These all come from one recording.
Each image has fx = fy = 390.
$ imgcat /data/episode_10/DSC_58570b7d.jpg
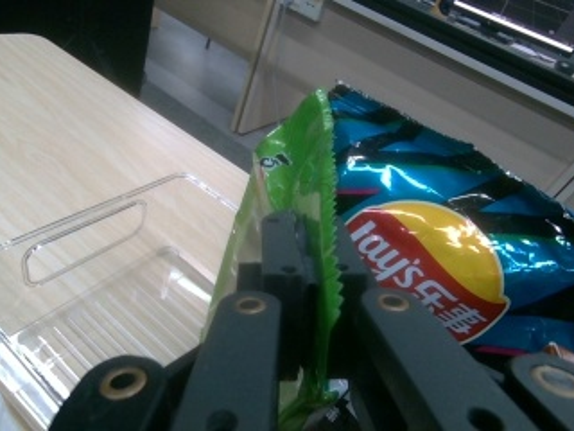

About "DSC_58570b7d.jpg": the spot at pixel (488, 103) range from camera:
1278 mm
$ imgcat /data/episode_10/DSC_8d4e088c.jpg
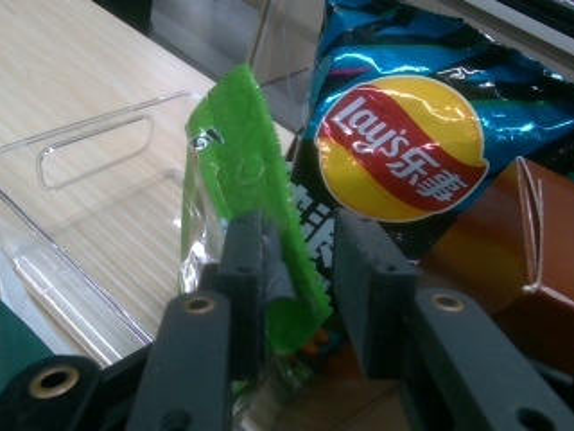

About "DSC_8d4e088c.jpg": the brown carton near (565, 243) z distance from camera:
72 mm
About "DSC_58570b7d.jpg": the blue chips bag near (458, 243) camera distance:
132 mm
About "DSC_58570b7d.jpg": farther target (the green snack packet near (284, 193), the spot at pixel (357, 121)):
the spot at pixel (357, 121)
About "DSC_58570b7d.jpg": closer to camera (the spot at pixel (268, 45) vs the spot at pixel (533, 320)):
the spot at pixel (533, 320)
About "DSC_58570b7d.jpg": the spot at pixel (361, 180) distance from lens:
150 mm
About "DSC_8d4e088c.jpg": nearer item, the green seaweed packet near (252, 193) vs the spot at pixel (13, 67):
the green seaweed packet near (252, 193)
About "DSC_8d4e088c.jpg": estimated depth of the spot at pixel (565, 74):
1187 mm
